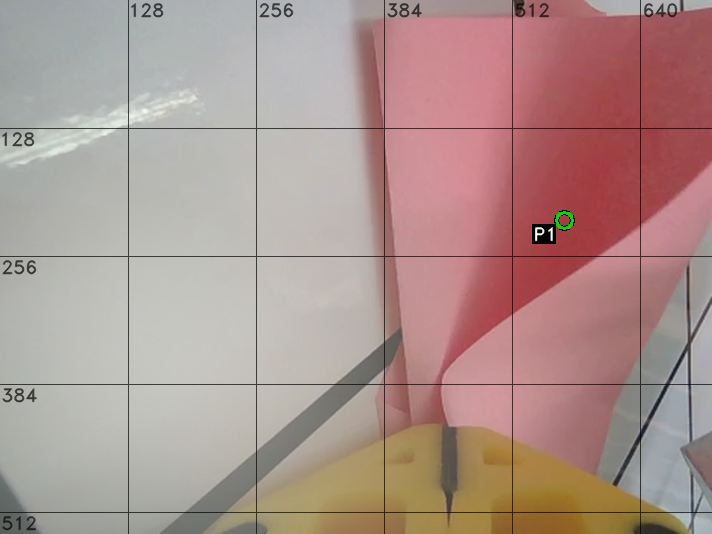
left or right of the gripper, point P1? right
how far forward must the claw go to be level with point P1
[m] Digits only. 0.025
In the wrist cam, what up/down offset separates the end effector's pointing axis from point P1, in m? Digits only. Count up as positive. 0.029
